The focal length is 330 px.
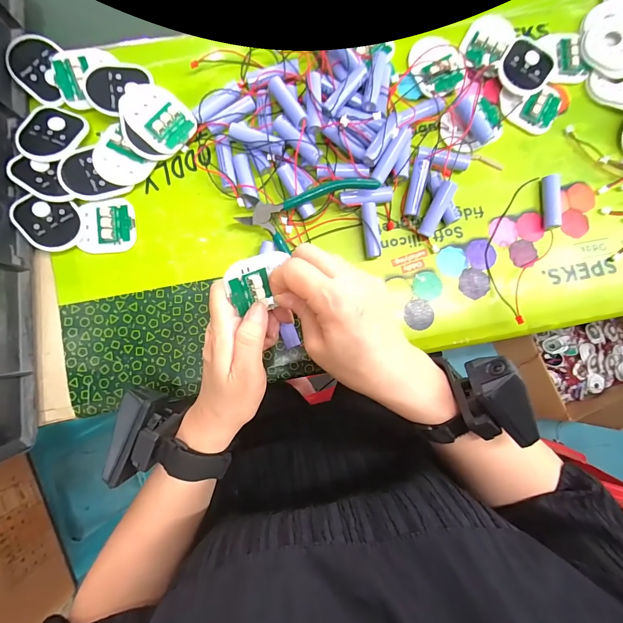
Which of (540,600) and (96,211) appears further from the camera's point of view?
(96,211)

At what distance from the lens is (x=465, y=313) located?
0.31 m

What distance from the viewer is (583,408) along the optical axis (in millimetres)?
974

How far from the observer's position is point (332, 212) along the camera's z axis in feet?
1.06

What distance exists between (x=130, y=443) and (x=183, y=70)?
1.137ft

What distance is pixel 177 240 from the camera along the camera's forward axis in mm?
314

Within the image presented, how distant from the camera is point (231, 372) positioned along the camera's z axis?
0.775 ft

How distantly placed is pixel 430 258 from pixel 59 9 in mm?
464

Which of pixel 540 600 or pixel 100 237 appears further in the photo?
pixel 100 237

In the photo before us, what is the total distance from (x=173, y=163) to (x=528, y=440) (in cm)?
37.8

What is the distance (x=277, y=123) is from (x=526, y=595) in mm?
360

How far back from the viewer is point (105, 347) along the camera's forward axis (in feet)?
1.00

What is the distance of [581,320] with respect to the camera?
1.028ft

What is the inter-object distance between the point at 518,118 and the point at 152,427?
0.43 m

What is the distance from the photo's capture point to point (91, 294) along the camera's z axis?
0.31 m

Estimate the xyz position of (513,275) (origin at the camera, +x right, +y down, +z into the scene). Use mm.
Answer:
(193, -34, 318)

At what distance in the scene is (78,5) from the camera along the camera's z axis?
1.185 feet

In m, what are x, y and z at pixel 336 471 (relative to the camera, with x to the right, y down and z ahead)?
(0.023, 0.145, 0.302)

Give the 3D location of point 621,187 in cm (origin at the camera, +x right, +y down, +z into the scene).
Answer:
(30.0, -12.1, 32.3)

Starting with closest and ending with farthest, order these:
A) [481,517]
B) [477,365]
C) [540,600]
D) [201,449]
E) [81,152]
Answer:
[540,600]
[481,517]
[477,365]
[201,449]
[81,152]

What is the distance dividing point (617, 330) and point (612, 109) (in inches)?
41.23

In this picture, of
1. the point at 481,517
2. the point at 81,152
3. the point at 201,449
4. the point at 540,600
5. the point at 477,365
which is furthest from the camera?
the point at 81,152

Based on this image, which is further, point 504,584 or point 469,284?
point 469,284
